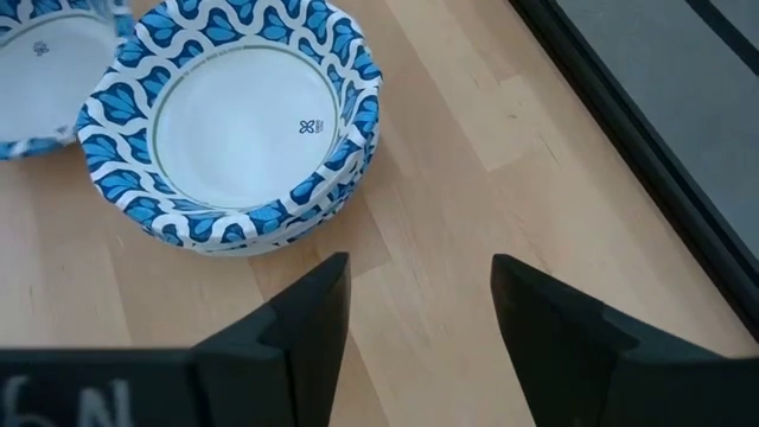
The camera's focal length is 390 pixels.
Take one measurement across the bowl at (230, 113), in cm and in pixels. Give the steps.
Actual span ≈ 17.3 cm
Opposite edges: (77, 127), (376, 127)
Apparent span = 376 - 77 = 299 px
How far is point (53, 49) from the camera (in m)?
0.325
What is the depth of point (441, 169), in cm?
29.3
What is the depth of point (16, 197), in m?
0.288
